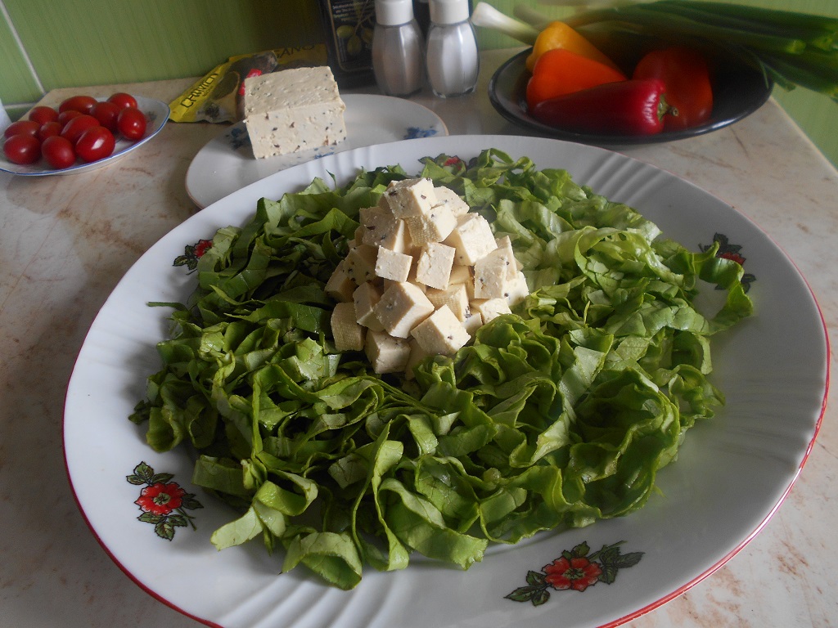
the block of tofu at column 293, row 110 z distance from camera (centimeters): 64.0
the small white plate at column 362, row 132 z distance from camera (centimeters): 67.8
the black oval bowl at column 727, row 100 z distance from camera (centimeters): 65.4
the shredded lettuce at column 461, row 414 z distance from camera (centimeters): 44.1
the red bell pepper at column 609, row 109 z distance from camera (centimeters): 63.2
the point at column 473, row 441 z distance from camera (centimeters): 43.4
